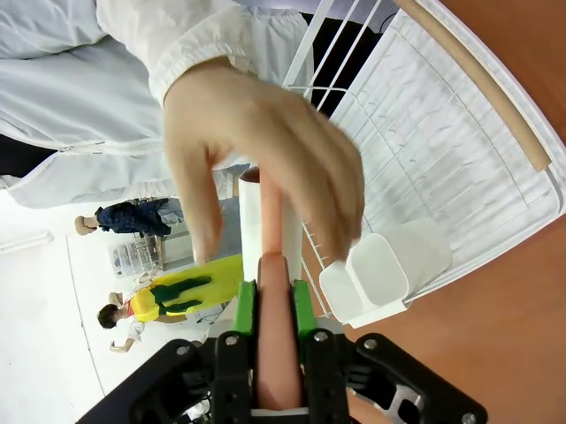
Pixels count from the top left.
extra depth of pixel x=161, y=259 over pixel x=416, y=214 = 500.7 centimeters
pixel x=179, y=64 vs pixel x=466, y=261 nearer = pixel x=179, y=64
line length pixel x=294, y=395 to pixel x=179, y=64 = 20.8 centimeters
